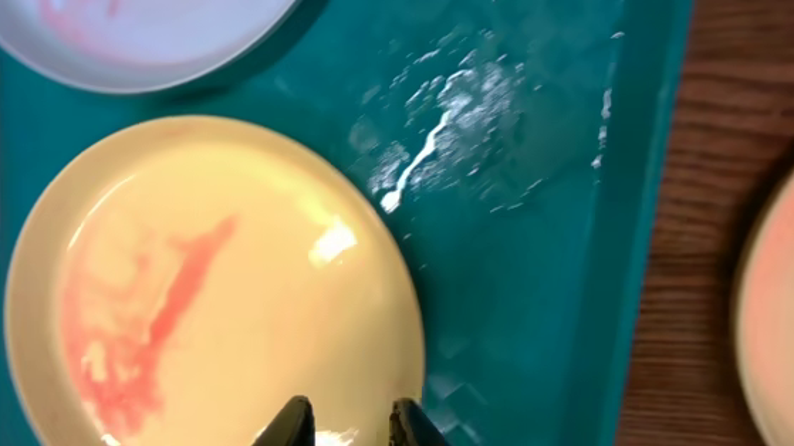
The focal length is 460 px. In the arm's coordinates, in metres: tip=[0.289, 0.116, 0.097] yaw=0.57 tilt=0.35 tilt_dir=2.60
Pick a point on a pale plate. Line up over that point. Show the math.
Pale plate: at (771, 297)
Spot straight below the gripper: (389, 311)
Gap right in the image ≈ 0.132 m
Gap up in the image ≈ 0.014 m
Image right, in the arm's axes = (cos(yaw), sin(yaw)) = (cos(0.57), sin(0.57)) = (0.842, 0.540)
Image up, in the arm's axes = (-sin(yaw), cos(yaw)) = (-0.540, 0.842)
Move = gap right × image right + gap up × image up = 0.132 × (0.842, 0.540) + 0.014 × (-0.540, 0.842) = (0.104, 0.083) m
Target = tip + move = (0.289, 0.116) + (0.104, 0.083) = (0.393, 0.199) m
Length of the move = √(0.104² + 0.083²) = 0.133 m
Lined up before the move (within 0.02 m)? 0.133 ≥ 0.02, so no
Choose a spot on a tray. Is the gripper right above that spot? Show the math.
Tray: at (482, 105)
Spot straight below the gripper: (389, 311)
Gap right in the image ≈ 0.035 m
Gap up in the image ≈ 0.083 m
Image right, in the arm's axes = (cos(yaw), sin(yaw)) = (cos(0.57), sin(0.57)) = (0.842, 0.540)
Image up, in the arm's axes = (-sin(yaw), cos(yaw)) = (-0.540, 0.842)
Move = gap right × image right + gap up × image up = 0.035 × (0.842, 0.540) + 0.083 × (-0.540, 0.842) = (-0.015, 0.089) m
Target = tip + move = (0.289, 0.116) + (-0.015, 0.089) = (0.274, 0.205) m
Length of the move = √((-0.015)² + 0.089²) = 0.090 m
Lined up (within 0.02 m)? 0.090 ≥ 0.02, so no
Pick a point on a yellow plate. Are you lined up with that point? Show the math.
Yellow plate: at (209, 289)
Spot straight below the gripper: (389, 311)
Gap right in the image ≈ -0.081 m
Gap up in the image ≈ 0.005 m
Image right, in the arm's axes = (cos(yaw), sin(yaw)) = (cos(0.57), sin(0.57)) = (0.842, 0.540)
Image up, in the arm's axes = (-sin(yaw), cos(yaw)) = (-0.540, 0.842)
Move = gap right × image right + gap up × image up = -0.081 × (0.842, 0.540) + 0.005 × (-0.540, 0.842) = (-0.071, -0.040) m
Target = tip + move = (0.289, 0.116) + (-0.071, -0.040) = (0.218, 0.076) m
Length of the move = √((-0.071)² + (-0.040)²) = 0.081 m
Lined up (within 0.02 m)? 0.081 ≥ 0.02, so no
